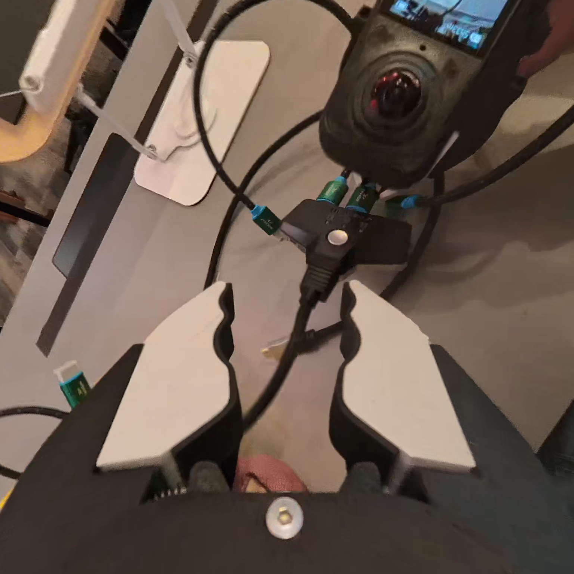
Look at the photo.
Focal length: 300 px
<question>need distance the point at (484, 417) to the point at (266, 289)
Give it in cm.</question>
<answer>26.8cm</answer>
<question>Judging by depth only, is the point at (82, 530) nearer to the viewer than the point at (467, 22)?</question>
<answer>yes</answer>
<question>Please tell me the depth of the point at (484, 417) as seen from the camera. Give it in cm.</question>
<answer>6.7cm</answer>
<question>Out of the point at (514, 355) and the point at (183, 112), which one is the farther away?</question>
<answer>the point at (183, 112)</answer>
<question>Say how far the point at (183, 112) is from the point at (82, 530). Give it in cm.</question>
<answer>49.6cm</answer>
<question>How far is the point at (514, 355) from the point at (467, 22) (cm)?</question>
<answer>20.7cm</answer>
